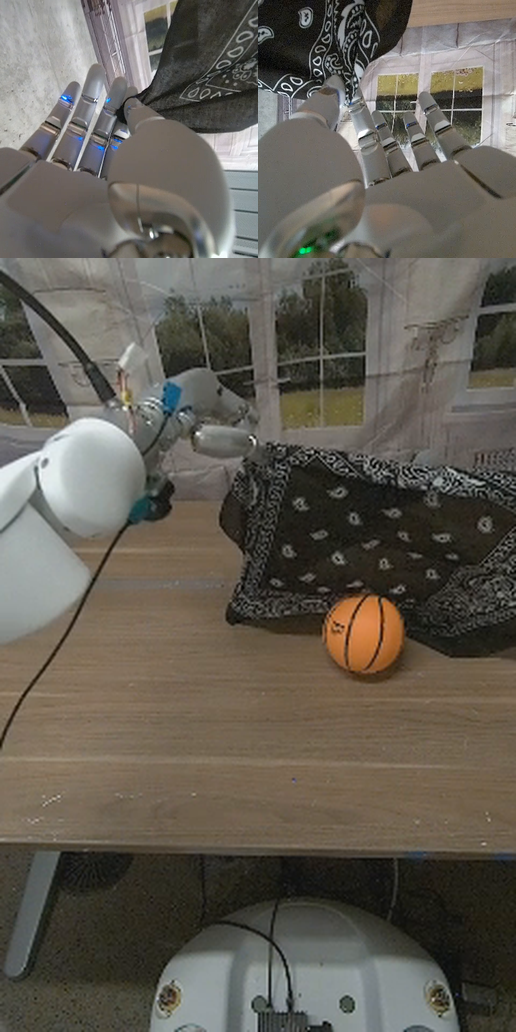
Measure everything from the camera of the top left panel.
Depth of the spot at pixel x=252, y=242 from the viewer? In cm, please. about 118 centimeters
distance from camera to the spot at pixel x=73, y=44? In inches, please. about 26 inches
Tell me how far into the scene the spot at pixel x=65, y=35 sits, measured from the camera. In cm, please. about 60 centimeters
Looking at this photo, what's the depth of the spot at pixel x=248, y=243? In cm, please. about 118 centimeters
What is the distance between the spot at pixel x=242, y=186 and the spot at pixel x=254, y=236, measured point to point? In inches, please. about 15 inches
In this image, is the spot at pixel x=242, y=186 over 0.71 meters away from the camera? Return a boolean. true
